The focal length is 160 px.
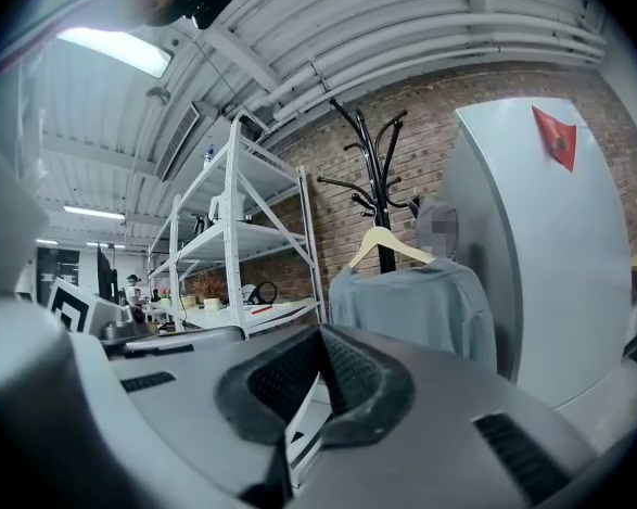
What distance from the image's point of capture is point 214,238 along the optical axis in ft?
2.271

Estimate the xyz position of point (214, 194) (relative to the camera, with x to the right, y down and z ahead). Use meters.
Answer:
(-0.823, -0.463, 1.113)

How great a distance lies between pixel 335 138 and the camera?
1.153 m

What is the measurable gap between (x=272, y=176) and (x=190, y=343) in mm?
1149

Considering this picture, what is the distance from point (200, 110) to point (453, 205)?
2016mm

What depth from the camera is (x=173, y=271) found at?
1107 mm

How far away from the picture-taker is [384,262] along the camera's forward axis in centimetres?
50.1

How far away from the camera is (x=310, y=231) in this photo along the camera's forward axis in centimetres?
113.0

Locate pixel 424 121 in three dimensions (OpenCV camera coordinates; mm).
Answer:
(736, -902, 801)

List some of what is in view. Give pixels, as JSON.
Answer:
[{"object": "shirt", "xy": [415, 302]}]

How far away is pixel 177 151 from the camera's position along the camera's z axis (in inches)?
49.82

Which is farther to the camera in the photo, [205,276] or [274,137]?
[274,137]

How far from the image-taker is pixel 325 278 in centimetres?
118.0

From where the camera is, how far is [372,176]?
1.608 feet

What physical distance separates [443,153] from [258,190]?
1340mm

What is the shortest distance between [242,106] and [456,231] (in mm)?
1808

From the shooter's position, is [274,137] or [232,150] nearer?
[232,150]

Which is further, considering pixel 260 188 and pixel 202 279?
pixel 260 188
